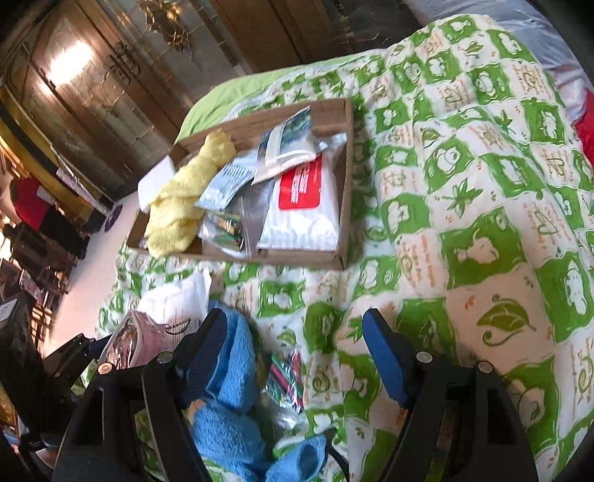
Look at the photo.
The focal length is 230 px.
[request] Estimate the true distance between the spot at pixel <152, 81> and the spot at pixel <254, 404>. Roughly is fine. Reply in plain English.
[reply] approx 144 centimeters
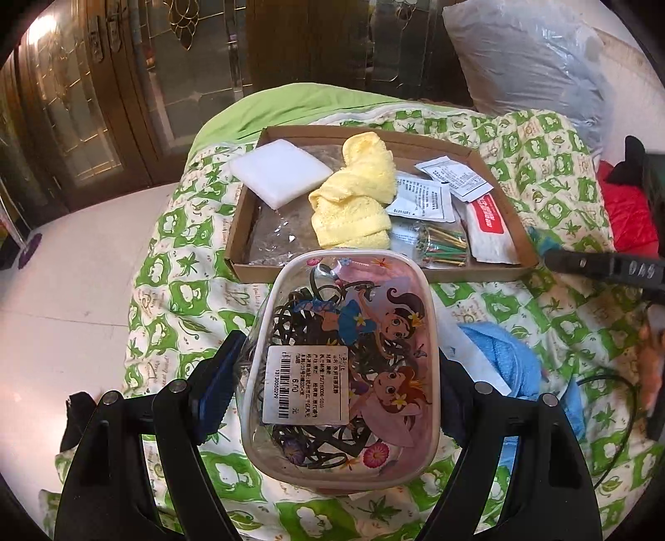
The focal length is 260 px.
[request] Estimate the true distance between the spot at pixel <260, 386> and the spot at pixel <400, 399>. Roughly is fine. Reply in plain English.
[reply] approx 5 centimeters
